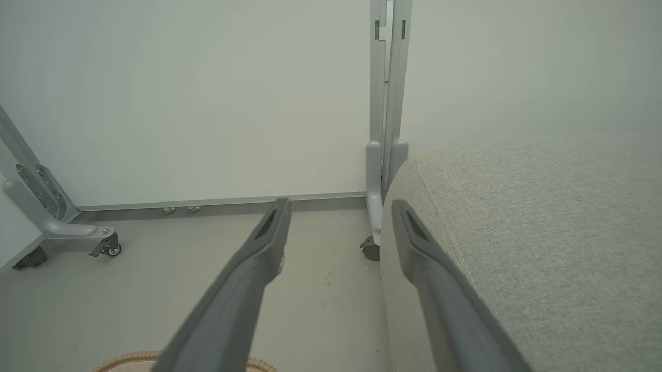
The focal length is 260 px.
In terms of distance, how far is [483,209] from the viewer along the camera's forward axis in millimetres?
251

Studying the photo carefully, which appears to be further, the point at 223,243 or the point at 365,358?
the point at 223,243

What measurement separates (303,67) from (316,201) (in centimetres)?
41.9

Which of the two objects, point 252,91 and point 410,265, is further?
point 252,91

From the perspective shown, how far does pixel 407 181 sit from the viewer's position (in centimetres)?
36.3

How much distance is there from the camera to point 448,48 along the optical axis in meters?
0.538

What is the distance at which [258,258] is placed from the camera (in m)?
0.081

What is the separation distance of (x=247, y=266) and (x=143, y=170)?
2.664ft

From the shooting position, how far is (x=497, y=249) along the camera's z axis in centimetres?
21.2

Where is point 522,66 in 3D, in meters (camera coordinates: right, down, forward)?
(0.428, -0.262, 0.553)

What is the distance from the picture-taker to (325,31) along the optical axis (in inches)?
20.69

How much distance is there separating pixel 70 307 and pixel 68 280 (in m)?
0.103

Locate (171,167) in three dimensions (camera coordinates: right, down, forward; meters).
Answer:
(-0.448, -0.047, 0.702)

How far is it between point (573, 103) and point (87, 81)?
1.170 meters

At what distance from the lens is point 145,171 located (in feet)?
2.329

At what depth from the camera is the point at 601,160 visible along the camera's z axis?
27.2 centimetres

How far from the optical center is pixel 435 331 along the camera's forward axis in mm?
66

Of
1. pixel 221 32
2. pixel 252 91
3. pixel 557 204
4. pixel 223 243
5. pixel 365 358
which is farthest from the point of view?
pixel 223 243

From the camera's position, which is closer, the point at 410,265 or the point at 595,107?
the point at 410,265

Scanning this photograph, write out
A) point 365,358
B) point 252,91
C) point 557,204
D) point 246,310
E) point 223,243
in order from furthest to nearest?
point 223,243
point 252,91
point 365,358
point 557,204
point 246,310

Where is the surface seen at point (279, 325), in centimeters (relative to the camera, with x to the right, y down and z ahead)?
(-10.5, 28.8, 51.0)

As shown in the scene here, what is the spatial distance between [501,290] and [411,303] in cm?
9.4

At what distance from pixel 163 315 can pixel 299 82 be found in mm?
601
